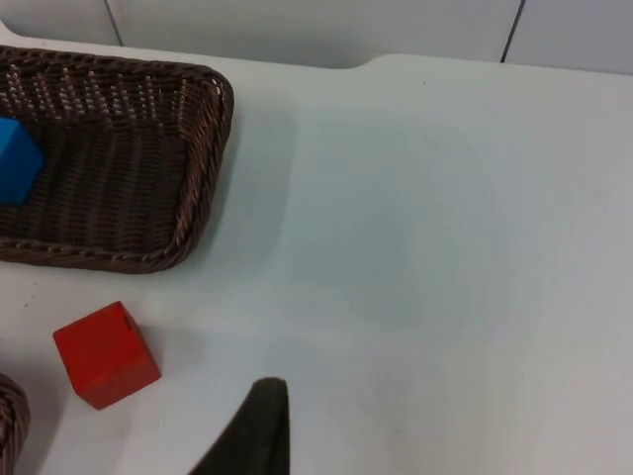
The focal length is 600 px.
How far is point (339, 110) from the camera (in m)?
0.573
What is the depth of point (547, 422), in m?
0.430
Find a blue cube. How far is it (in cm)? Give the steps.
Pixel: (21, 157)
Opposite edges: (21, 126), (21, 204)
Size in the image = 204 - 126 = 78 px
Real size ~ 6.3 cm
Depth = focal length * real size / size in the image = 600 * 6.3 / 78 = 48.5 cm
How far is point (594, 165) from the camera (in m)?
0.539
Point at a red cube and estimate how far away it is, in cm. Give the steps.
Pixel: (106, 356)
Opposite edges: (85, 316), (124, 396)
Size in the image = sqrt((124 - 85)**2 + (396 - 316)**2) = 89 px
Real size ~ 6.4 cm
Depth = focal length * real size / size in the image = 600 * 6.4 / 89 = 43.1 cm
